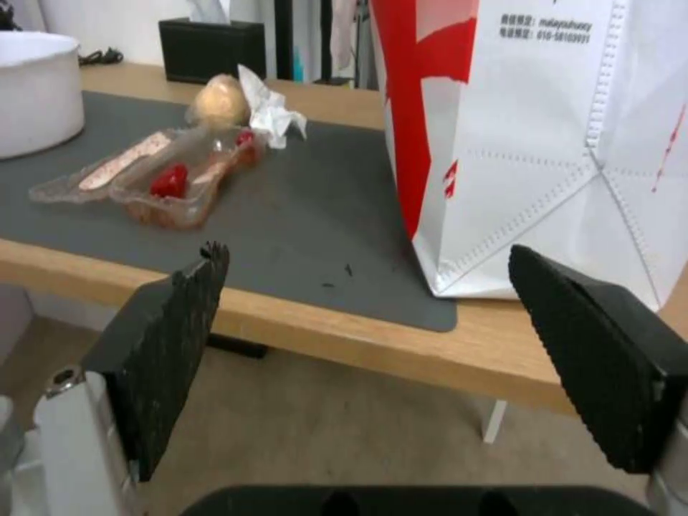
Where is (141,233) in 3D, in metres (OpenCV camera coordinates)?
(-0.219, -0.019, 0.376)

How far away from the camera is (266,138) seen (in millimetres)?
516

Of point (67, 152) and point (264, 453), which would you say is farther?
point (264, 453)

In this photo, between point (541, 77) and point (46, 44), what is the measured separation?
711 millimetres

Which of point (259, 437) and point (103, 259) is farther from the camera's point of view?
point (259, 437)

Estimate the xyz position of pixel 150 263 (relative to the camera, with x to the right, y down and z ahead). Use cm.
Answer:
(-18.9, 0.5, 34.2)

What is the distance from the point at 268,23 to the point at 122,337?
1.148 m

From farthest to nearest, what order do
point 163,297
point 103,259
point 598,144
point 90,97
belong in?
1. point 90,97
2. point 103,259
3. point 598,144
4. point 163,297

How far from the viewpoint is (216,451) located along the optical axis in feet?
3.545

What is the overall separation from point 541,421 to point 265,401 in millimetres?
961

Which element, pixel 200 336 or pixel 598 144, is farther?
pixel 598 144

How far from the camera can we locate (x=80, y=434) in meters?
0.065

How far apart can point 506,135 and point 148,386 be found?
0.256 meters

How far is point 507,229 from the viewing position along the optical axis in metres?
0.280

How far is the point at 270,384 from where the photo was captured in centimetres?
125.7

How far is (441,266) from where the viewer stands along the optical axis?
0.982ft

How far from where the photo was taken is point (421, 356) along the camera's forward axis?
273 millimetres

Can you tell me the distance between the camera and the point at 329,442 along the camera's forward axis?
3.678 ft

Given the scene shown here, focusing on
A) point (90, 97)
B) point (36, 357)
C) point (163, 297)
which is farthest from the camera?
point (36, 357)

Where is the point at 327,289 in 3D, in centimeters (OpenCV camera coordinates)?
(-1.6, 2.2, 32.6)

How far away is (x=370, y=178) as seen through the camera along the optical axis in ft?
1.644

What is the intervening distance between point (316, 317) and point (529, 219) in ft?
0.597

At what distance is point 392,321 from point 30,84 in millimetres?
504
